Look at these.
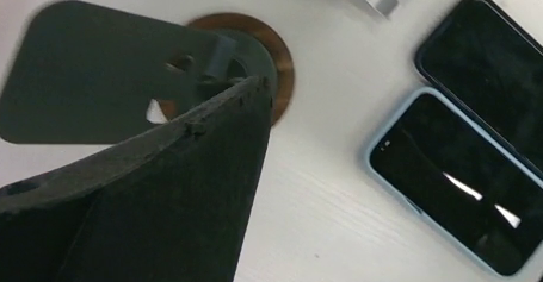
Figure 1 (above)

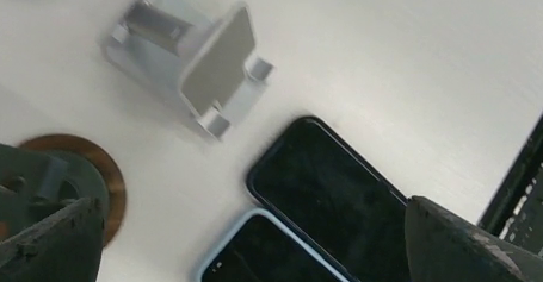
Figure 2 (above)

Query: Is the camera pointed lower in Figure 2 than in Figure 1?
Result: no
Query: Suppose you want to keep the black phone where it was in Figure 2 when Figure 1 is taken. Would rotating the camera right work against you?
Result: no
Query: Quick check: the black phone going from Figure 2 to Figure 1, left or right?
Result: right
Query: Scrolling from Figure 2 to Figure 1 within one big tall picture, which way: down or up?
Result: down
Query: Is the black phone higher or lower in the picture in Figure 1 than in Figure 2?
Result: higher
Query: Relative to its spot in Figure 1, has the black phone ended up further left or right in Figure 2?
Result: left
